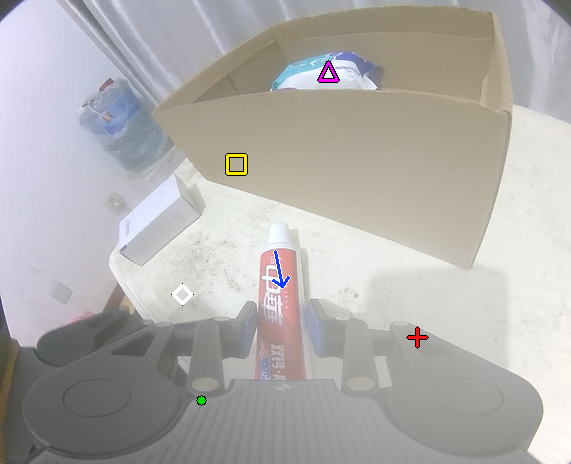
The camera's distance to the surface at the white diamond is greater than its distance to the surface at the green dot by 0.167 m.
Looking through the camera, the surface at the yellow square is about 0.204 m away.
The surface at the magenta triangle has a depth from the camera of 0.215 m.
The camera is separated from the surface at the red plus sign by 0.073 m.
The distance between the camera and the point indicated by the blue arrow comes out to 0.130 m.
